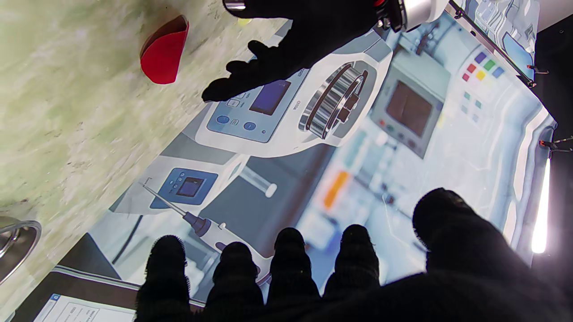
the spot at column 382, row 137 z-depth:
0.77 meters
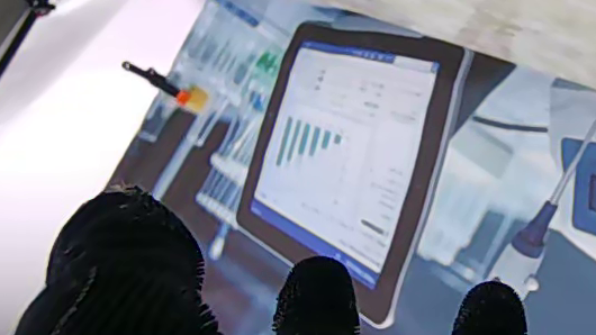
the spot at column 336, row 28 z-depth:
0.98 meters
